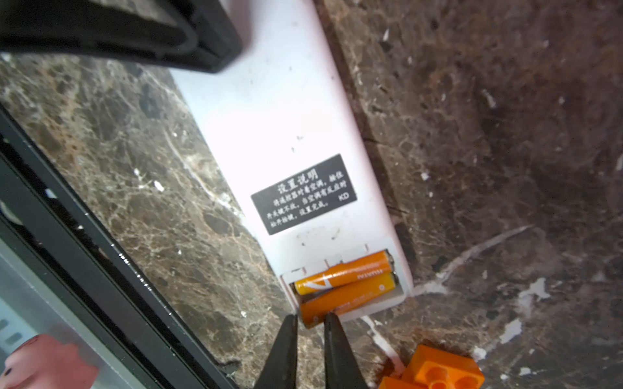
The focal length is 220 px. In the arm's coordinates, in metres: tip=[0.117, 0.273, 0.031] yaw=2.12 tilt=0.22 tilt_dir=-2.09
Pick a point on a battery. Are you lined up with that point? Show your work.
Battery: pixel (351, 297)
Where the gripper would land: (306, 324)
Offset right in the picture ≈ 0.019 m
Offset up in the picture ≈ 0.012 m
Picture right, in the arm's axes = (cos(yaw), sin(yaw)) = (cos(2.12), sin(2.12)) = (-0.522, 0.853)
Picture up, in the arm's axes = (-sin(yaw), cos(yaw)) = (-0.853, -0.522)
Move = offset right × picture right + offset up × picture up = 0.019 × (-0.522, 0.853) + 0.012 × (-0.853, -0.522) = (-0.020, 0.010) m
Goal = tip + move = (0.117, 0.273) + (-0.020, 0.010) = (0.097, 0.283) m
Length of the move = √((-0.020)² + 0.010²) = 0.022 m
Lined up (within 0.02 m)? 0.022 ≥ 0.02, so no
